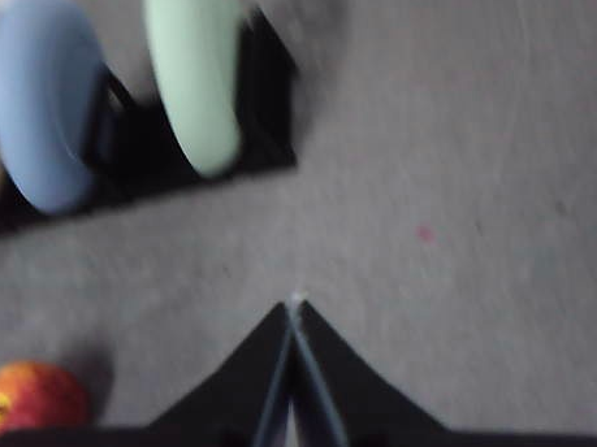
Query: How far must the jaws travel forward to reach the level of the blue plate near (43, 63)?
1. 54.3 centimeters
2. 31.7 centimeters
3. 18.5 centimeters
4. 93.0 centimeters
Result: 2.
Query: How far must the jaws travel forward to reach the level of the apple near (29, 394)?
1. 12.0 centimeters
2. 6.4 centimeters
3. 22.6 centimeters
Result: 3.
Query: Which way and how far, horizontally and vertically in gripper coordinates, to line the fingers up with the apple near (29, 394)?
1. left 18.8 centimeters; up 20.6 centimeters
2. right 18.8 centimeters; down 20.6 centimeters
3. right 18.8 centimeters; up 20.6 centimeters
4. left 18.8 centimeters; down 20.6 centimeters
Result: 4.
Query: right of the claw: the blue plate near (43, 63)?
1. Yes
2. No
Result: 2.
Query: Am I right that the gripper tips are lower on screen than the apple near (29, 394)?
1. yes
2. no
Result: 2.
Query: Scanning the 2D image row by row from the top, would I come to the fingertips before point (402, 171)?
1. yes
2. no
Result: 2.
